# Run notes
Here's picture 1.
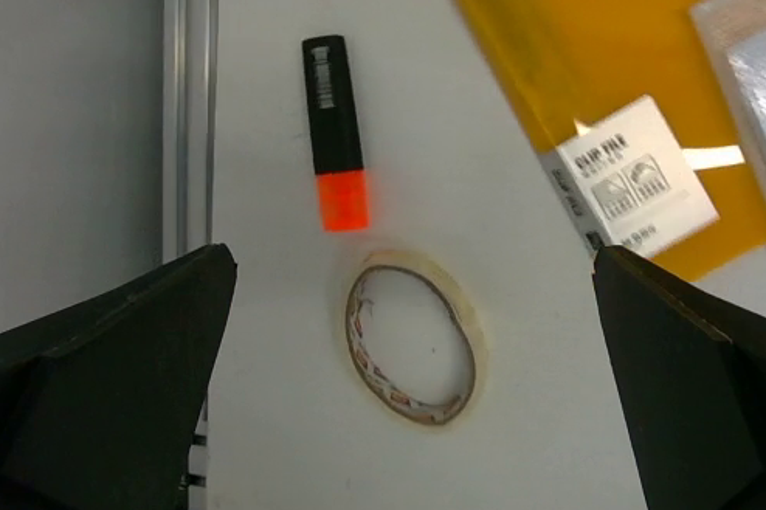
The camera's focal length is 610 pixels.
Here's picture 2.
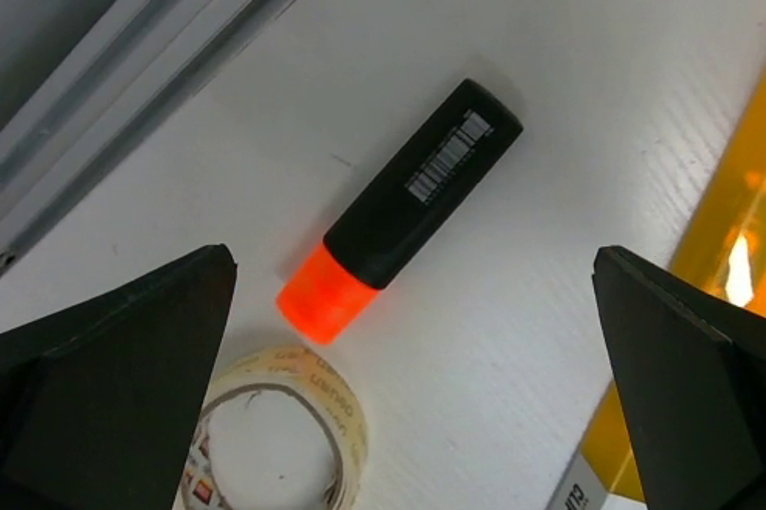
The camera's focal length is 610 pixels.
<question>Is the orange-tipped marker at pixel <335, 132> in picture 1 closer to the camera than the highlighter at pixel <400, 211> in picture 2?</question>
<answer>No</answer>
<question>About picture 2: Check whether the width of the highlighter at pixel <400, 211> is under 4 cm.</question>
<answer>Yes</answer>
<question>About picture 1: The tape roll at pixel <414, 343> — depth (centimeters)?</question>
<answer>34.3 cm</answer>
